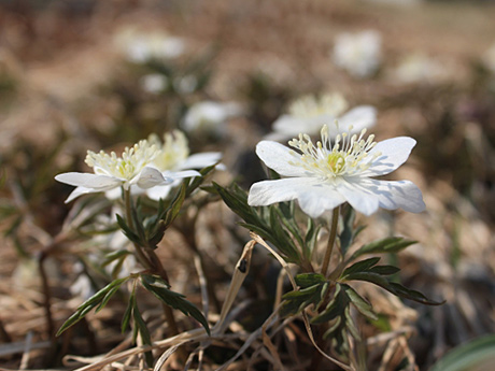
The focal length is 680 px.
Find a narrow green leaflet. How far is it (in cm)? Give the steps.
Pixel: (391, 287)
Endpoints: (348, 274), (441, 303)
Size in pixels = √((441 - 348)² + (303 - 274)²) = 97 px
Real size ≈ 1.7 cm
Distance = focal length × real size / size in pixels = 680 × 1.7 / 97 = 11.9 cm
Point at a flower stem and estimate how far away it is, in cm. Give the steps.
Pixel: (150, 262)
Endpoints: (124, 189), (178, 333)
Size in pixels = √((178 - 124)² + (333 - 189)²) = 154 px
Real size ≈ 2.9 cm
Distance = focal length × real size / size in pixels = 680 × 2.9 / 154 = 12.8 cm
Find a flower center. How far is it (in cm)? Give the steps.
Pixel: (334, 154)
Endpoints: (293, 155), (380, 154)
Size in pixels = √((380 - 293)² + (155 - 154)²) = 87 px
Real size ≈ 1.6 cm
Distance = focal length × real size / size in pixels = 680 × 1.6 / 87 = 12.5 cm
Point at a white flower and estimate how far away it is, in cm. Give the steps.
Pixel: (336, 174)
Endpoints: (256, 183), (420, 191)
Size in pixels = √((420 - 256)² + (191 - 183)²) = 164 px
Real size ≈ 3.0 cm
Distance = focal length × real size / size in pixels = 680 × 3.0 / 164 = 12.4 cm
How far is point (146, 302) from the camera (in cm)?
16.8
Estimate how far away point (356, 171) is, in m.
0.13
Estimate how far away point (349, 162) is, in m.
0.13
